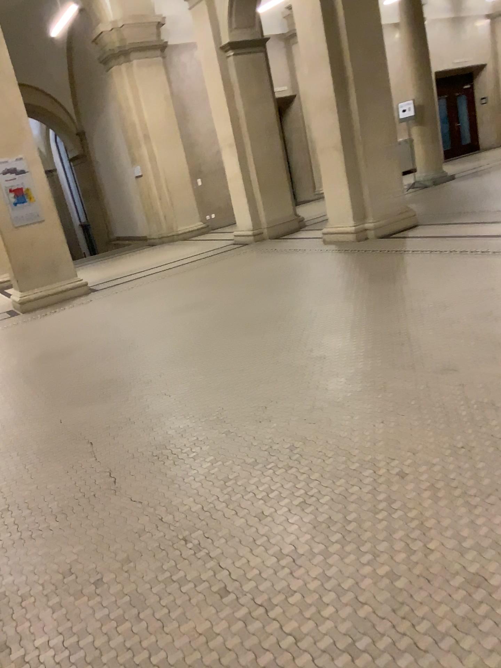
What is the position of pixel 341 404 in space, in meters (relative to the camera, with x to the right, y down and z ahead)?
(0.50, 0.42, 2.99)

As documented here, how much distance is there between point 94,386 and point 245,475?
2.01 meters

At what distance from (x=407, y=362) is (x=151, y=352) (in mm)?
2208

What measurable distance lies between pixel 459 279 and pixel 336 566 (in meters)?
3.39

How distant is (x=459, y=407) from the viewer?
269cm

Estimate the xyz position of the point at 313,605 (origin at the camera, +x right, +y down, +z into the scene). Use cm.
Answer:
(20, 87, 172)

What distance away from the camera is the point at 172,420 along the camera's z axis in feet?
10.8

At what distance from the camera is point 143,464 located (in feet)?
9.26

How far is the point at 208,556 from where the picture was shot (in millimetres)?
2039

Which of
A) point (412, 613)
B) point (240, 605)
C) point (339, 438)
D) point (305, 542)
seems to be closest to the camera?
point (412, 613)

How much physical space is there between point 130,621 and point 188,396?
6.00 feet

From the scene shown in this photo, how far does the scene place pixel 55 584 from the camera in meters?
2.07

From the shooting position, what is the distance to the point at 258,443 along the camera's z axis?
2.77 m

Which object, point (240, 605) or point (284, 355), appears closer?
point (240, 605)

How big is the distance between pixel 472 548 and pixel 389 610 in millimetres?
373

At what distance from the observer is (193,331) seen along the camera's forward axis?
16.3 feet

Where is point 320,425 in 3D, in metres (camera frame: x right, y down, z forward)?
(0.36, 0.50, 2.81)

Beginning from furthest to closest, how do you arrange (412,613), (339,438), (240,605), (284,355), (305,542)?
1. (284,355)
2. (339,438)
3. (305,542)
4. (240,605)
5. (412,613)

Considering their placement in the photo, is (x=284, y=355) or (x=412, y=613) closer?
(x=412, y=613)

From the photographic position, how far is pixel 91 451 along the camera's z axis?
3107 mm

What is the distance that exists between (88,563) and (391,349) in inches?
88.4

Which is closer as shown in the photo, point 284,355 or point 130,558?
point 130,558

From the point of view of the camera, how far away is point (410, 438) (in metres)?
2.51
